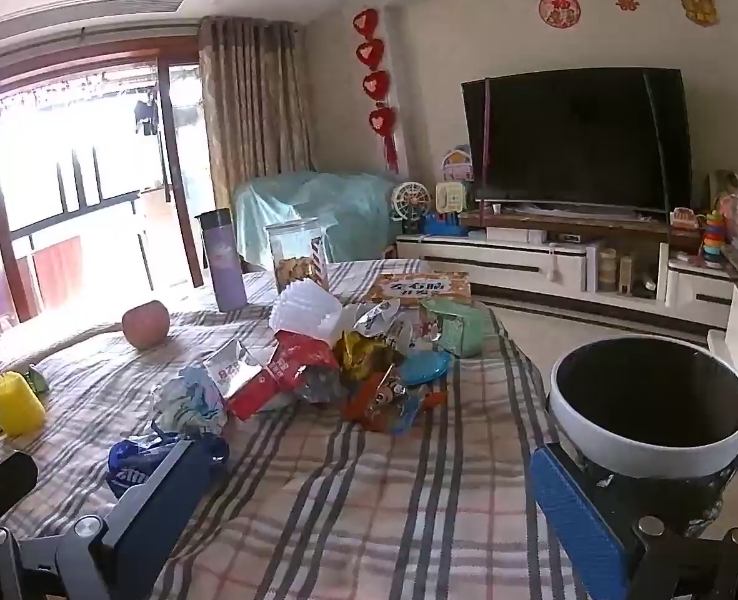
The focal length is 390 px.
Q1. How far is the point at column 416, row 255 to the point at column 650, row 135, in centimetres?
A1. It's about 143.9 centimetres.

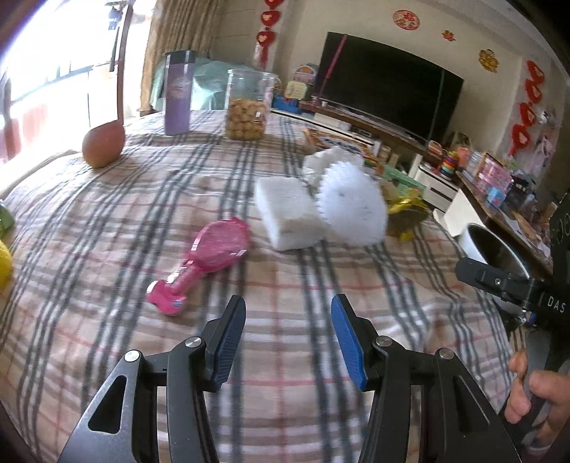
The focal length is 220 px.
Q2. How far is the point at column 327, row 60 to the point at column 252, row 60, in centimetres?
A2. It's about 86.4 centimetres.

